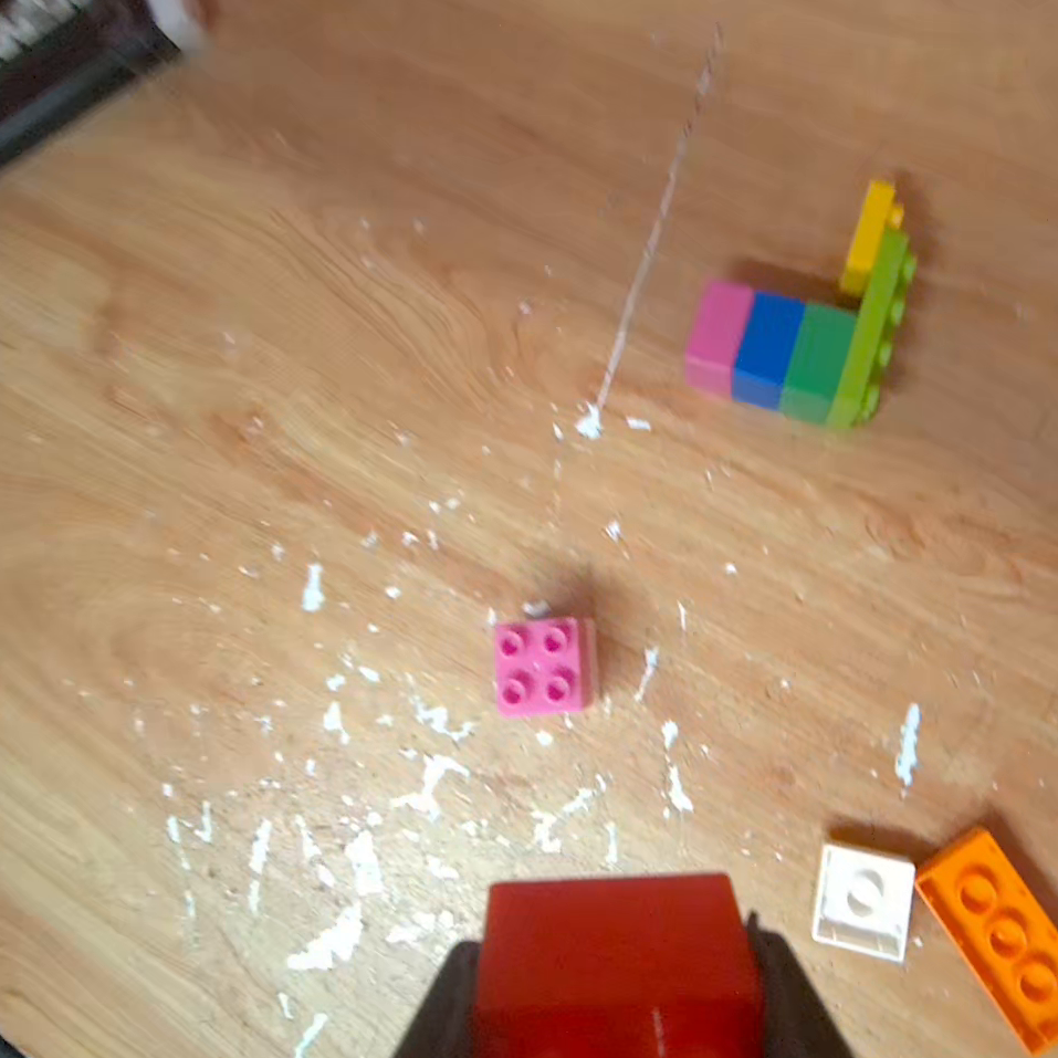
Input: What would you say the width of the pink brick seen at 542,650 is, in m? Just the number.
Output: 0.037
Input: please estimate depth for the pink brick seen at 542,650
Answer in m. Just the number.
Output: 0.275
